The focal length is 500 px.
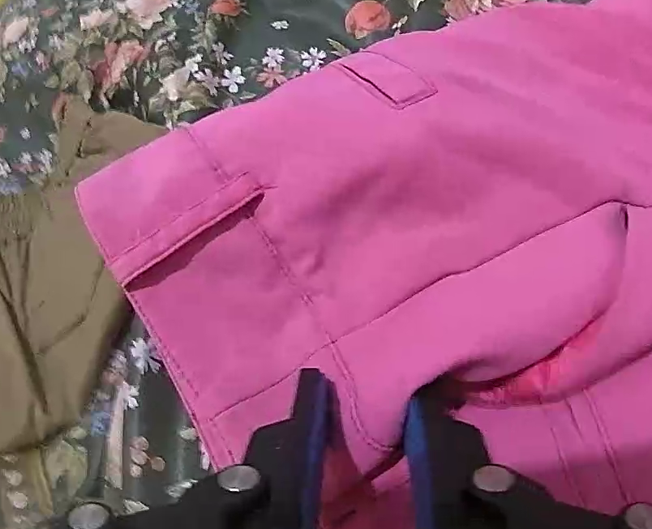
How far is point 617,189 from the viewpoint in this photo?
0.13 metres

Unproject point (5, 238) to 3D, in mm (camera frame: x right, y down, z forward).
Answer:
(-269, -21, 354)

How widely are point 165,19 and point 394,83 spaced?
0.37 metres

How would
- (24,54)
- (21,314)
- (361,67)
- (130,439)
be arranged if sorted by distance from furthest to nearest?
(24,54) → (21,314) → (130,439) → (361,67)

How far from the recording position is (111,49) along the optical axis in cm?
41.7

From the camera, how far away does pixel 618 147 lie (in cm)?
13.6

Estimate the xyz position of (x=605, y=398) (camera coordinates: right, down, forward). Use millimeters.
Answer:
(73, 36, 112)

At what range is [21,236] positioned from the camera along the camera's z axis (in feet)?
1.18

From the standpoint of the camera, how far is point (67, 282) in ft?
1.04

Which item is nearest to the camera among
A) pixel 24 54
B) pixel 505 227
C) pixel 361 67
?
pixel 505 227

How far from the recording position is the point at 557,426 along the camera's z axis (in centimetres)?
11.2

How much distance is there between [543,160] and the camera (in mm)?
132

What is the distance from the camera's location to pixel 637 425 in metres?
0.11

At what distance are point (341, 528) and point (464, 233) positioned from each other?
0.275ft

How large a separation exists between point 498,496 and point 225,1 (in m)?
0.29

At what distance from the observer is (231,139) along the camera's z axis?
145 millimetres

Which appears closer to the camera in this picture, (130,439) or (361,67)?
(361,67)

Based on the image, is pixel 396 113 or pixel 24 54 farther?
pixel 24 54

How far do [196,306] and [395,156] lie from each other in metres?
0.07

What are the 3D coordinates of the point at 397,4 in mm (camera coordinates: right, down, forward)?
(38, -147, 251)

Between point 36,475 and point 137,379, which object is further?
point 36,475

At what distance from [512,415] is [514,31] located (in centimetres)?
13.0

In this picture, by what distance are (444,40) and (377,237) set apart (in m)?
0.08
